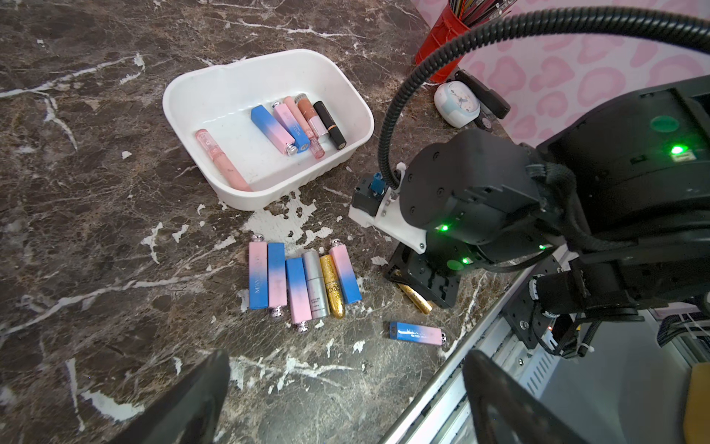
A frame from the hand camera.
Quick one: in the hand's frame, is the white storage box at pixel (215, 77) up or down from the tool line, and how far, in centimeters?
9.8 centimeters up

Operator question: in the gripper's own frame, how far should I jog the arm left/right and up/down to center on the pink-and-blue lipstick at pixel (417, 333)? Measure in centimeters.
9.2 centimeters right, 18.0 centimeters down

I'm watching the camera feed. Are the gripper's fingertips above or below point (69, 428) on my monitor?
above

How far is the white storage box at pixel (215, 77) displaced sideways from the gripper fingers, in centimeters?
16.0 centimeters left

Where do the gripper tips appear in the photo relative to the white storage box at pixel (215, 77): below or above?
below

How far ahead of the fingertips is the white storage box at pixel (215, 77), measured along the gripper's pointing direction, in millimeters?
283 millimeters

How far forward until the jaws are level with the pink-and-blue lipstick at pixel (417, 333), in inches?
6.5 inches

